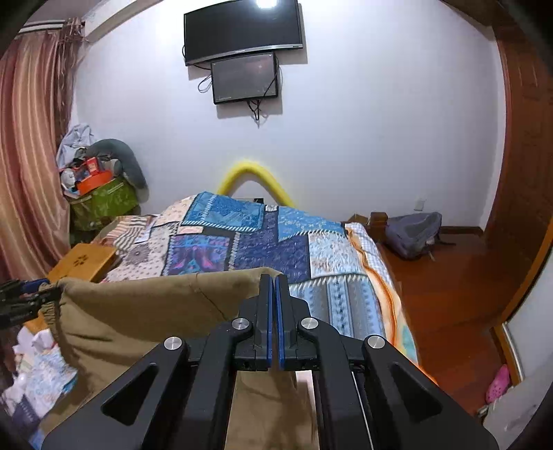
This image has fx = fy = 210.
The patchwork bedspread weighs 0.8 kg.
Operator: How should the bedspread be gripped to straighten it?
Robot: Pinch an edge and pull gently.
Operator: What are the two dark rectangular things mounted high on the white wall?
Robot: Screens
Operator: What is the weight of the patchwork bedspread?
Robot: 0.8 kg
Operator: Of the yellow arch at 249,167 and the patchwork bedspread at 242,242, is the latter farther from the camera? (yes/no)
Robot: No
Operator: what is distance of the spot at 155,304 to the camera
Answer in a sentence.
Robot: The depth is 16.7 centimeters.
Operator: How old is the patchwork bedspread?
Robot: Can't tell from the photo.
